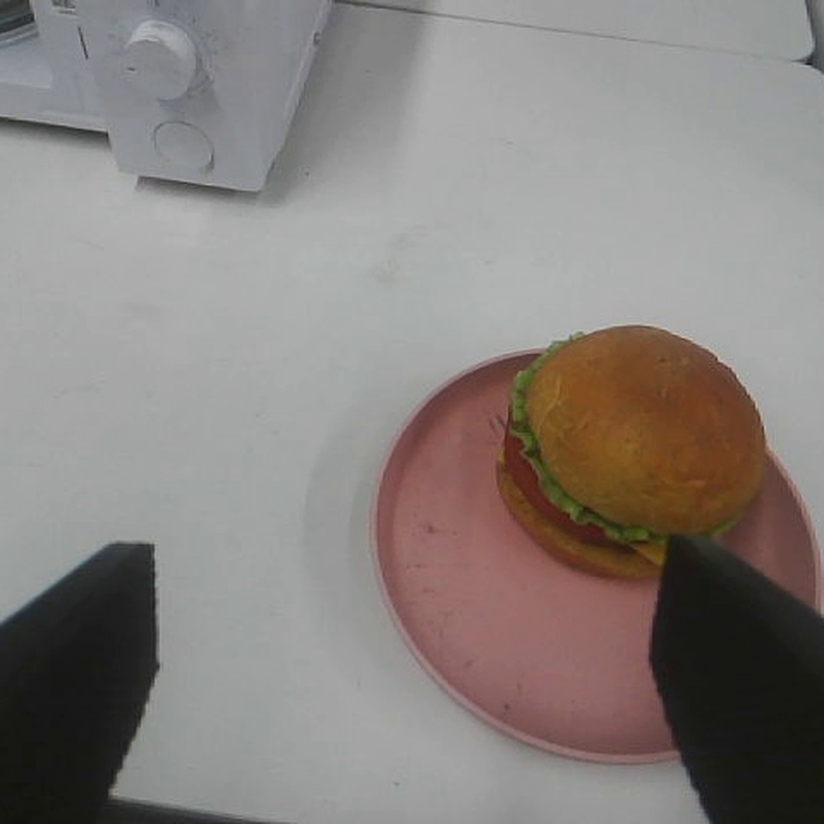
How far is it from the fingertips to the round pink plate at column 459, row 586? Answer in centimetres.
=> Looks like 30.1 cm.
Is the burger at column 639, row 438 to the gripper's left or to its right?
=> Looks like right.
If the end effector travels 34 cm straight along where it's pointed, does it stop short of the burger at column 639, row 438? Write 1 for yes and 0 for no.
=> 0
